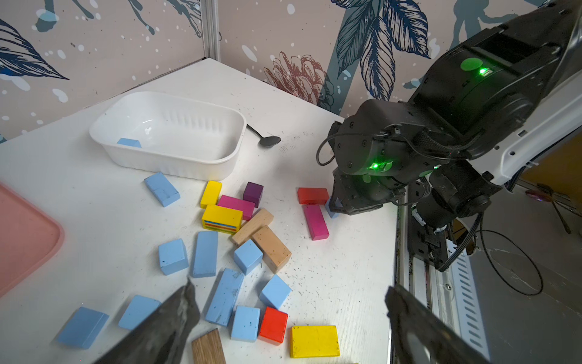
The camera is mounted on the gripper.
Describe the move, relative to the hand, that would put the fingertips at the red block at pixel <273, 326>.
=> Approximately 19 millimeters left, 172 millimeters down and 81 millimeters forward.
